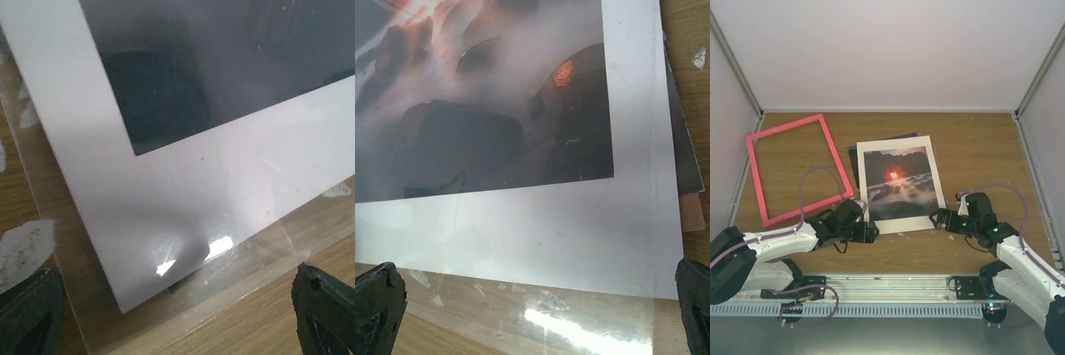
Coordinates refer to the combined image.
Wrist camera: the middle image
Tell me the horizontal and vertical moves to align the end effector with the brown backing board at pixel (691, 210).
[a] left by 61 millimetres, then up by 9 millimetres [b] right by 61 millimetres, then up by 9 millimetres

b

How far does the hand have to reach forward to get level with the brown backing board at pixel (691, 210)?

27 millimetres

